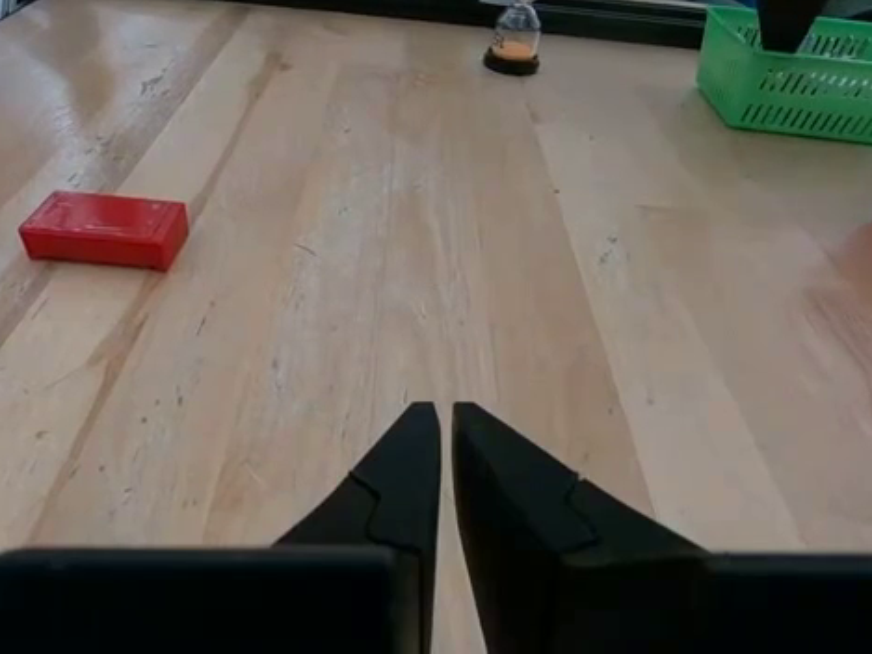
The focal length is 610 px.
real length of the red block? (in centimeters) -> 6.6
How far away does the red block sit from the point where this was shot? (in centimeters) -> 25.9
